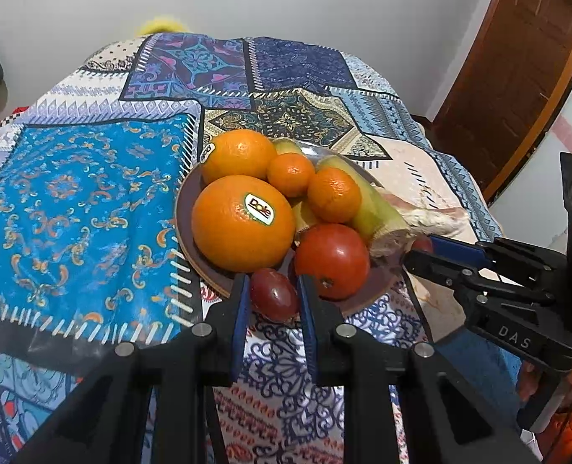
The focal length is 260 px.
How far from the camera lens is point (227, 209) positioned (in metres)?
0.137

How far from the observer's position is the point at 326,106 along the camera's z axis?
1.217ft

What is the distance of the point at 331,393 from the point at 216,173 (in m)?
0.172

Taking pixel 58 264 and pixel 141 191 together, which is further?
pixel 141 191

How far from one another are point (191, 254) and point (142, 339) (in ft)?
0.213

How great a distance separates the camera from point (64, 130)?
8.17 inches

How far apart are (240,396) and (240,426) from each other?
20 millimetres

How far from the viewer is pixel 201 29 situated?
2.799ft

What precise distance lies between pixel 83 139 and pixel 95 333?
8.49 inches

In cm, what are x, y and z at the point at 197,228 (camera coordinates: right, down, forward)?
(-5.2, -0.2, 14.5)

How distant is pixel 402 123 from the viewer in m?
0.425

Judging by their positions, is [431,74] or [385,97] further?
[431,74]

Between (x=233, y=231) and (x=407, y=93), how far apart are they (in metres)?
2.045

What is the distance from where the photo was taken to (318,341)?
79 millimetres

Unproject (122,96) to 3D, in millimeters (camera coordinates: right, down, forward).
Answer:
(-220, -181, 261)

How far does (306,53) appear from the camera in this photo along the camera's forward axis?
43.6cm

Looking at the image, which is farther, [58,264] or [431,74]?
[431,74]

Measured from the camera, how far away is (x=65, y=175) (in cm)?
16.6

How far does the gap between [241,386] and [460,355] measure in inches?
7.28

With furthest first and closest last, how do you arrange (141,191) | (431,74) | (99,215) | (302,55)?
(431,74), (302,55), (141,191), (99,215)

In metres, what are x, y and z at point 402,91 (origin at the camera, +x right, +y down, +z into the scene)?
(0.884, -1.031, 1.576)

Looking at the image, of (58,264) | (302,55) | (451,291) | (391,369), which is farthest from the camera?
(302,55)

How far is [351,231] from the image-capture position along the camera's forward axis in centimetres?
15.8
